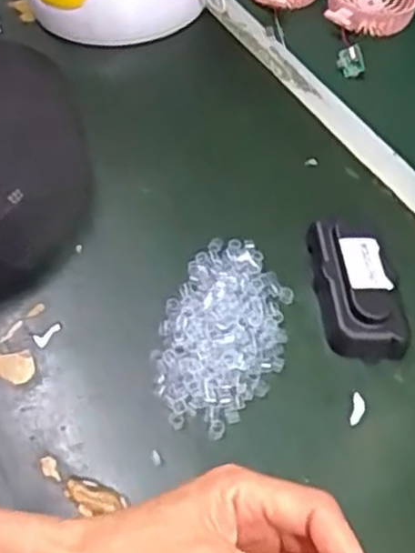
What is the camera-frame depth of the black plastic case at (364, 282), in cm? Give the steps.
Edges: (336, 220), (371, 362)
Physical size parallel to the image plane ≈ 9.8 cm
Size in pixels = √((371 - 336)² + (362 - 220)²) = 146 px
Focal length ≈ 720 px
Distance = focal length × physical size / size in pixels = 720 × 9.8 / 146 = 48.3 cm
